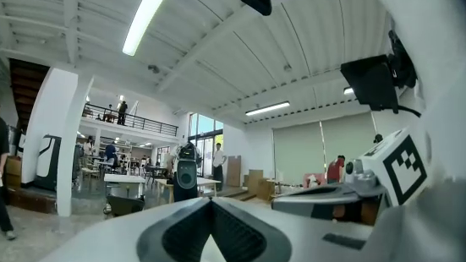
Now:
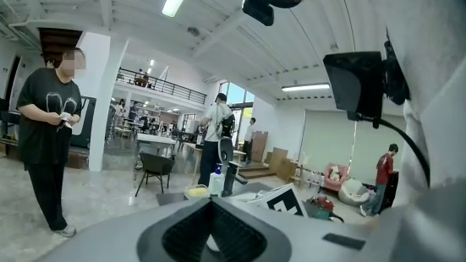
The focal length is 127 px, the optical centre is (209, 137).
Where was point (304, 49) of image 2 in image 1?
[260, 74]
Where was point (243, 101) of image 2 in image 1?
[213, 129]
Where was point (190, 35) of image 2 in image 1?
[151, 73]
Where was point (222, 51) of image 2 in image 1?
[184, 84]
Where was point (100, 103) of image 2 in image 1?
[65, 142]
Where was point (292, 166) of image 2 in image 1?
[269, 184]
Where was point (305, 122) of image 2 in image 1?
[274, 141]
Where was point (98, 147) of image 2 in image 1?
[65, 190]
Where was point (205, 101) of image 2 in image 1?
[177, 133]
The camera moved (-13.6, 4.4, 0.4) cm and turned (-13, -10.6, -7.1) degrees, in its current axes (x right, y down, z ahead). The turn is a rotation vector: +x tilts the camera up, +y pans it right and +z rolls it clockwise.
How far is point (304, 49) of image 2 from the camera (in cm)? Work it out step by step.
Match in image 1: (260, 74)
Lens distortion: too large to triangulate
Depth by eye ≈ 153.6 cm
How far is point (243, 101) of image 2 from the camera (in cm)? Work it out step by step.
Match in image 1: (213, 129)
Lens distortion: small
Corrected for the turn = (213, 129) rotated by (13, 10.6, 7.1) degrees = (241, 101)
Shift in x = 241 - 243 = -2 px, too small to triangulate
Depth by eye ≈ 439.0 cm
